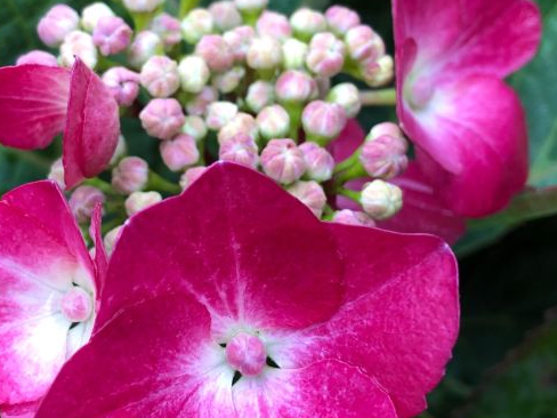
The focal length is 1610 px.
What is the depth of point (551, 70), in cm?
24.7
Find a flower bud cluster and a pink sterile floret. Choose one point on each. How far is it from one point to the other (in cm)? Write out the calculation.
Flower bud cluster: at (228, 88), depth ≈ 19.2 cm
Pink sterile floret: at (255, 393), depth ≈ 17.2 cm
Offset in the image plane ≈ 3.4 cm
Depth offset = 19.2 - 17.2 = 2.0 cm
Total distance = √(offset in the image plane² + depth offset²) = √(3.4² + 2.0²) = 3.9 cm
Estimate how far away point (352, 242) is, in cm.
16.6
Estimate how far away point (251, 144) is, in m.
0.184
